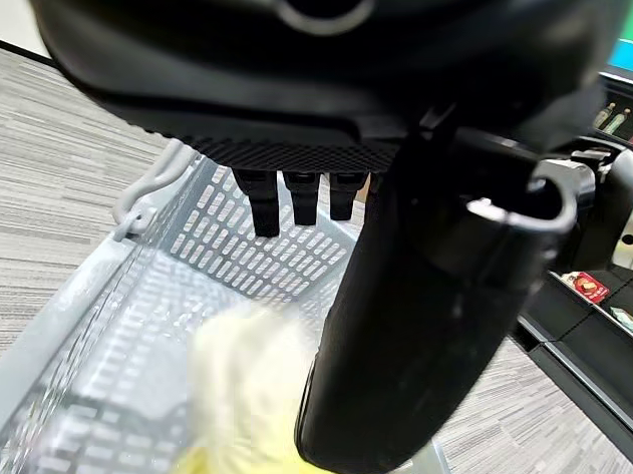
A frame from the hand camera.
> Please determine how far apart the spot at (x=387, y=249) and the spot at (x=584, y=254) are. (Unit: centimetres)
19.3 cm.
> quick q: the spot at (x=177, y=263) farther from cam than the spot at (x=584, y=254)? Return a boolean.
True
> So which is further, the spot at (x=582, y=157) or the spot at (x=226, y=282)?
The spot at (x=226, y=282).
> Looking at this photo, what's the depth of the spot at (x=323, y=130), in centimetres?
6.1 cm.
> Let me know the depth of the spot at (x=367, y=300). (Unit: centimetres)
6.6 cm.
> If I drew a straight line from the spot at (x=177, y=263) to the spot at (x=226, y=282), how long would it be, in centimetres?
7.2 cm.
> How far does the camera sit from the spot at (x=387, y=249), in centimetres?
6.1 cm.
